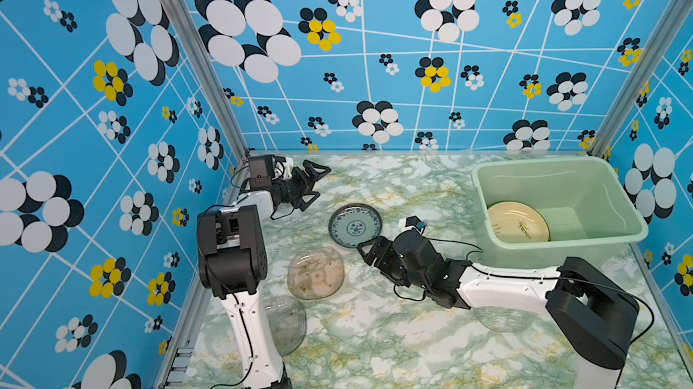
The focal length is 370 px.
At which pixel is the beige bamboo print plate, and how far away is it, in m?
(512, 221), 1.013 m
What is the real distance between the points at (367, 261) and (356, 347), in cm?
22.5
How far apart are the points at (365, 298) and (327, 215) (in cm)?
27.9
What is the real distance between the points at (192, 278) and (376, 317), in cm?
51.7
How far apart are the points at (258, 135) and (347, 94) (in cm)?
34.8
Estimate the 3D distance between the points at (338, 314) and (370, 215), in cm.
29.1
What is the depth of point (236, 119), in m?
1.168
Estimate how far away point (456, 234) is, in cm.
103.8
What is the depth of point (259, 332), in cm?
62.0
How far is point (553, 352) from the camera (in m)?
0.833
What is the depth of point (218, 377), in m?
0.805
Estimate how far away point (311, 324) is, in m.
0.877
